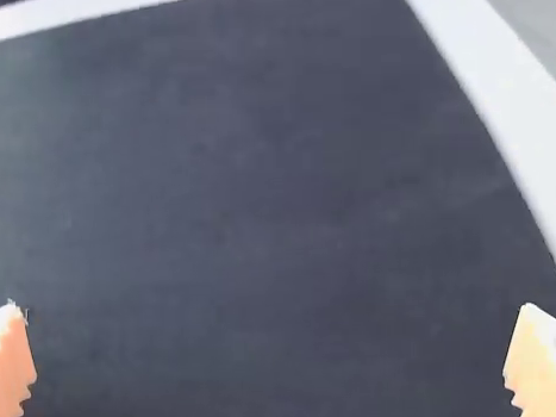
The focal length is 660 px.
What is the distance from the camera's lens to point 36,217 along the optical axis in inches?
23.63

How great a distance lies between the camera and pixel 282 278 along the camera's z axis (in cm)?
51.6

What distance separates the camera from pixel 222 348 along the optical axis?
474 mm

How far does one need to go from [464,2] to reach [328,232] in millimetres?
473

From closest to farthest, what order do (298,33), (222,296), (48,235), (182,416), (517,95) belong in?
(182,416) < (222,296) < (48,235) < (517,95) < (298,33)

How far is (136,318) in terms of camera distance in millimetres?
502

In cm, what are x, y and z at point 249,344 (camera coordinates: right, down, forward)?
(-2.1, 10.0, 47.3)

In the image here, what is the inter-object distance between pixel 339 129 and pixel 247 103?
0.110 metres

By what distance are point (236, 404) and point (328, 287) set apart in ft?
0.393

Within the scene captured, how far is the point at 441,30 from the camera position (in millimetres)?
780

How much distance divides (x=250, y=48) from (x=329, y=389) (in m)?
0.466

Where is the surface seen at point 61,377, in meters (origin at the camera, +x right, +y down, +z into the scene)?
(-0.166, 0.129, 0.467)

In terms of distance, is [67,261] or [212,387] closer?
[212,387]

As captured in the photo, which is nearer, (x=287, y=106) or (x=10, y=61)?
(x=287, y=106)

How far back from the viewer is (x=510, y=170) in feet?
1.886

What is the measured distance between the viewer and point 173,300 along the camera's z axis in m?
0.511

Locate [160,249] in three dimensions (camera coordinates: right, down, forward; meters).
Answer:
(-0.100, 0.035, 0.552)

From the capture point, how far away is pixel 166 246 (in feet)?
1.817

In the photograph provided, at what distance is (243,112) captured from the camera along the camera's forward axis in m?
0.679

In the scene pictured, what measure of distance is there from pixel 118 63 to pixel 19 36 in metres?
0.233

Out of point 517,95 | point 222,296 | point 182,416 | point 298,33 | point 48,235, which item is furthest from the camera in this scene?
point 298,33

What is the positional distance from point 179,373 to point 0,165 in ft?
1.167
